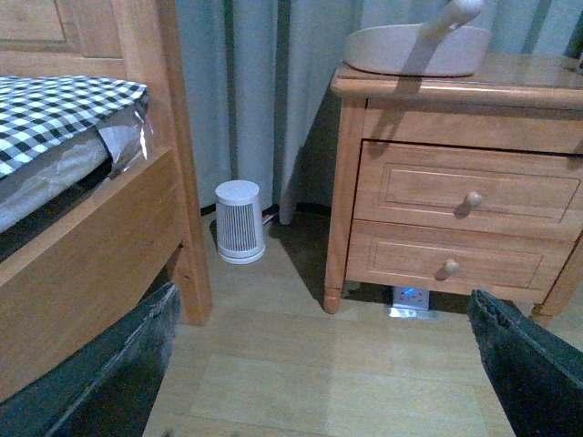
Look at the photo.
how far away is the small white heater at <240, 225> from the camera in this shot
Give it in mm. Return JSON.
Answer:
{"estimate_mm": 905}
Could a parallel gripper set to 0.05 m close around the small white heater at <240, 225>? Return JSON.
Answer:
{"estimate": false}
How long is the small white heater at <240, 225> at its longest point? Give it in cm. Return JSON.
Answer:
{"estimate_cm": 21.8}
